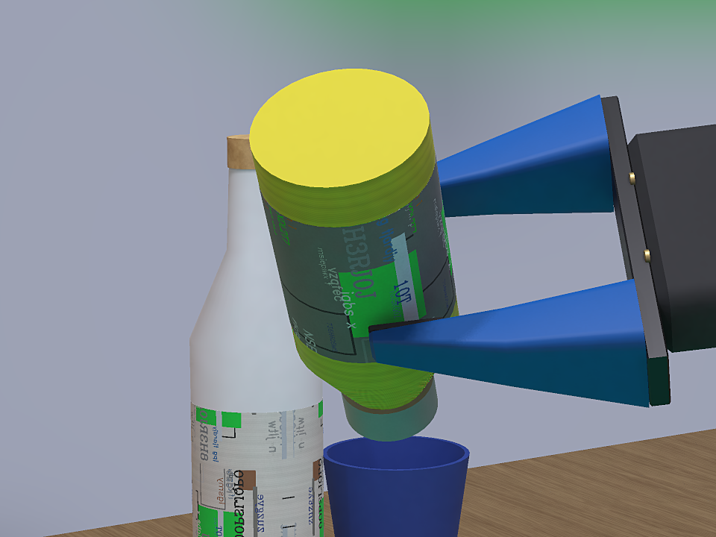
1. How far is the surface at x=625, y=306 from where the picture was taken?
59 centimeters
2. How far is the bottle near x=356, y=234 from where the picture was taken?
59 centimeters
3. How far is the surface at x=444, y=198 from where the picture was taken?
65 centimeters
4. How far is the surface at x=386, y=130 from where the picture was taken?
59 centimeters
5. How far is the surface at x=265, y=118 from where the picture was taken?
60 centimeters
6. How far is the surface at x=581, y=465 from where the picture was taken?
547 centimeters
